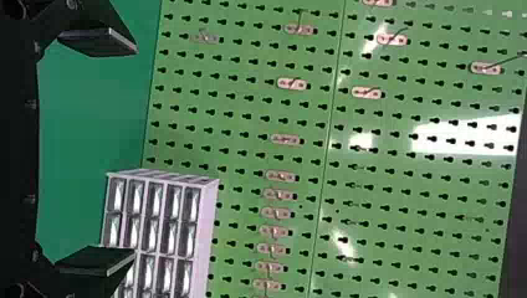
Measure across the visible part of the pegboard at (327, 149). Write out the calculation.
Real span ~ 103.6 cm
Edge pixels: (144, 149), (515, 149)
Apparent span = 515 - 144 = 371 px
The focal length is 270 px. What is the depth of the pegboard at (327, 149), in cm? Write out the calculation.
Distance = focal length * real span / apparent span = 270 * 103.6 / 371 = 75.4 cm
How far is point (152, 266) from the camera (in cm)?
58.5
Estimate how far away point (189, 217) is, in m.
0.580
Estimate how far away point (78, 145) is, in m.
0.496
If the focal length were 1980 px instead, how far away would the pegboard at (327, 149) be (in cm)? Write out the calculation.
Distance = focal length * real span / apparent span = 1980 * 103.6 / 371 = 552.9 cm
